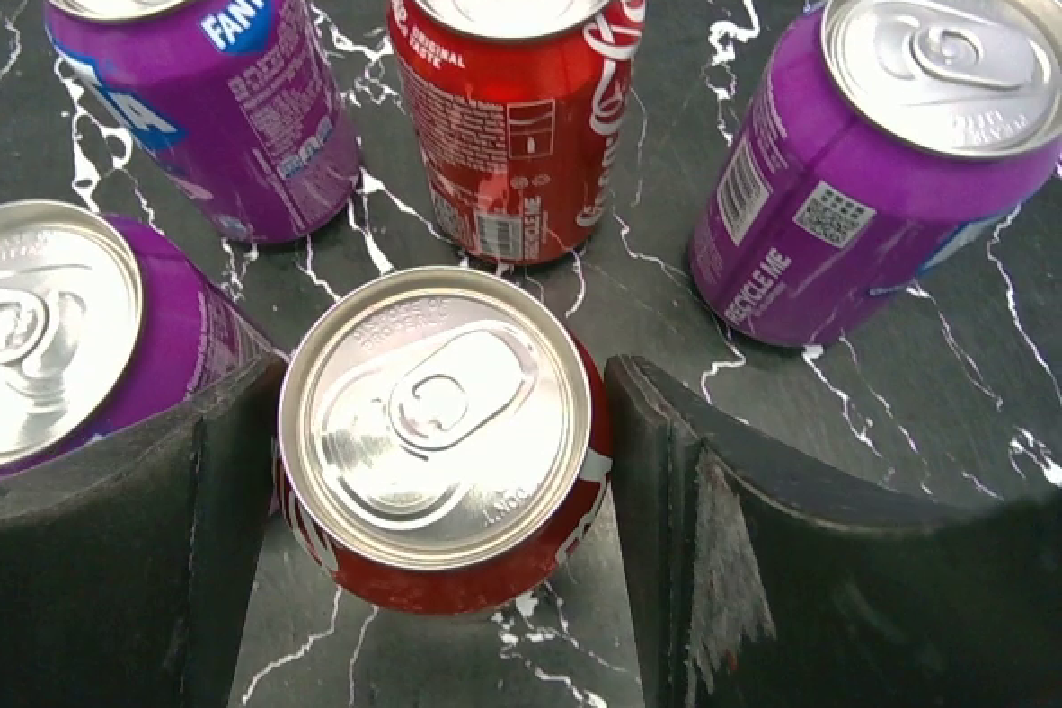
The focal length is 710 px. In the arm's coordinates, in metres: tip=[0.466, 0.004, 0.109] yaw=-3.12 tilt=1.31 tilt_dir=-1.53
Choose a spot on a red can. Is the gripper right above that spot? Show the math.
Red can: at (444, 435)
Going straight down, the gripper lands at: (449, 368)
Offset right in the picture ~ 0.002 m
Offset up in the picture ~ -0.021 m
Picture right, in the arm's axes = (cos(yaw), sin(yaw)) = (cos(-3.12), sin(-3.12)) = (-1.000, -0.022)
Picture up, in the arm's axes = (-sin(yaw), cos(yaw)) = (0.022, -1.000)
Move = offset right * picture right + offset up * picture up = 0.002 * (-1.000, -0.022) + (-0.021) * (0.022, -1.000) = (-0.002, 0.021) m
New position = tip + move = (0.466, 0.004) + (-0.002, 0.021) = (0.464, 0.025) m
Distance to move = sqrt((-0.002)**2 + 0.021**2) = 0.021 m
Lined up (within 0.02 m)? 0.021 >= 0.02, so no
